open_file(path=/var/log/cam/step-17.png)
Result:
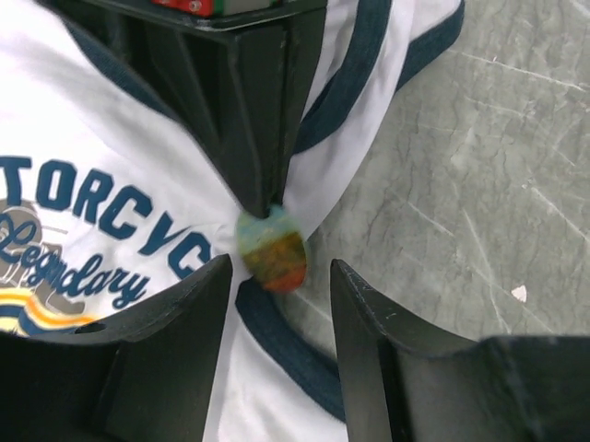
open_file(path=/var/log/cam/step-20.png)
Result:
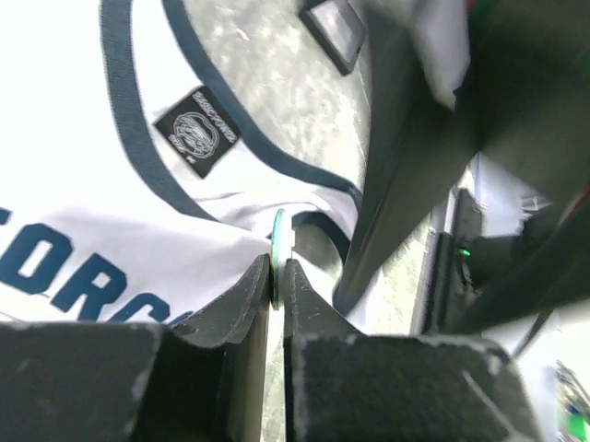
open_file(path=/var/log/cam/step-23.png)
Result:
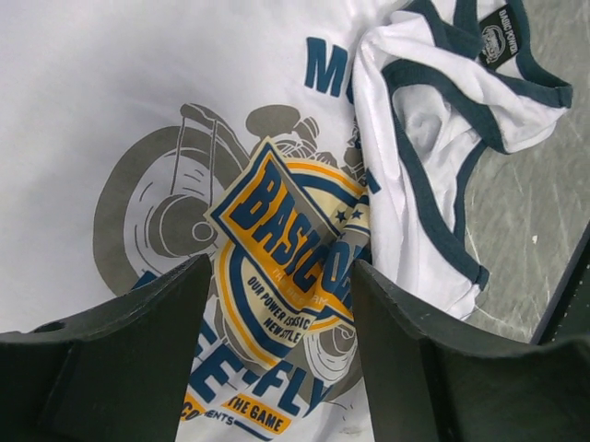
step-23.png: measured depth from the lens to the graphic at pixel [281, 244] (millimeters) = 205
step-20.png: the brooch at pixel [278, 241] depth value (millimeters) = 138
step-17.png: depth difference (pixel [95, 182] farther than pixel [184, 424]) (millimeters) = 96
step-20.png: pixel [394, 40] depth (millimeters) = 88
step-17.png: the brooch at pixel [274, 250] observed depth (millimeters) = 160
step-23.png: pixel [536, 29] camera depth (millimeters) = 307
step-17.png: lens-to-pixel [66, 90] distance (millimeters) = 183
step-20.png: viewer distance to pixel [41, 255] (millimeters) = 148
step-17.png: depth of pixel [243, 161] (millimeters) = 139
